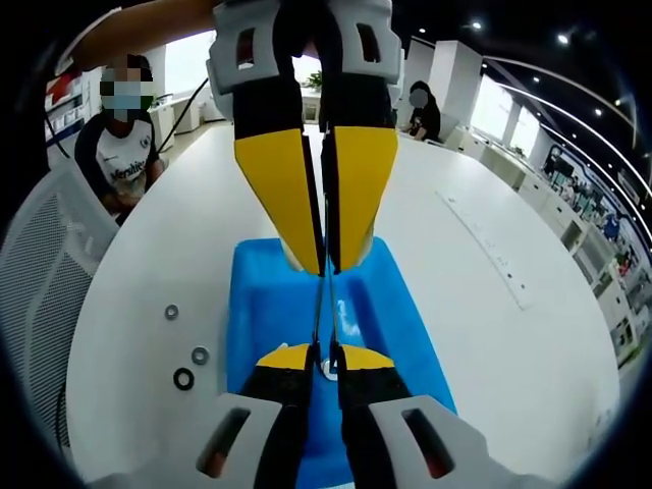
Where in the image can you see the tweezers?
(332,304)

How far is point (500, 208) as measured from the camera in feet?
1.426

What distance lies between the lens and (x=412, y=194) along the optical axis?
37.2cm

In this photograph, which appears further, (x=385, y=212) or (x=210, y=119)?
(x=210, y=119)

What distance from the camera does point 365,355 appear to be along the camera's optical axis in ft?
0.295

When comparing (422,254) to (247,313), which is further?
(422,254)

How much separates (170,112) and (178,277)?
3725 millimetres

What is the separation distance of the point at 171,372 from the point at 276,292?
0.120 m

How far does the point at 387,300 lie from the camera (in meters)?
0.162

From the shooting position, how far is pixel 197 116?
9.817 ft

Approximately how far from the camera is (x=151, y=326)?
5.39 inches

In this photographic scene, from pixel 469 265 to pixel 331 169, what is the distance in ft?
0.903

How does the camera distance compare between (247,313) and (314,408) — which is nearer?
(314,408)

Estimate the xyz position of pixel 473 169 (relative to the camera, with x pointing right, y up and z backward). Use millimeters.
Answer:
(551, 302, -645)

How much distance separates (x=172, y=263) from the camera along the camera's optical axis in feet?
0.625

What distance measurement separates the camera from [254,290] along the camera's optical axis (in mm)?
175

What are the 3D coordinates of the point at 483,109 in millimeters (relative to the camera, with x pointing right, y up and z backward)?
(3275, 2945, -2928)

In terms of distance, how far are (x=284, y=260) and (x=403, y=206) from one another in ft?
0.788
